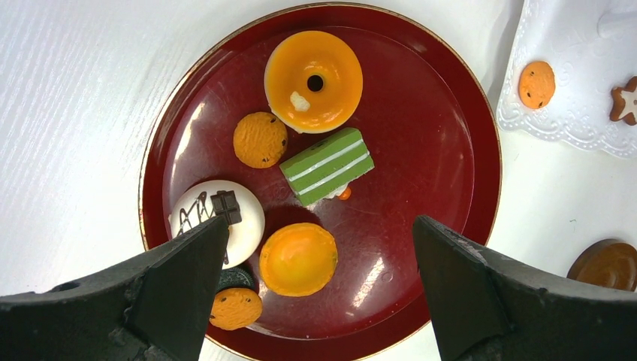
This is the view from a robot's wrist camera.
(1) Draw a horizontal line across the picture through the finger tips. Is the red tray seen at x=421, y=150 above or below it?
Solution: above
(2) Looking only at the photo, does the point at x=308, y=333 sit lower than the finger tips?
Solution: yes
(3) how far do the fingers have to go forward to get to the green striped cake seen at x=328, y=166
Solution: 8.3 centimetres
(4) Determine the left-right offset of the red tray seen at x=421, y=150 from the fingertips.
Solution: right: 9.1 centimetres
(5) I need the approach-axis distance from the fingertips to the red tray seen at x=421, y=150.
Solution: 12.7 centimetres
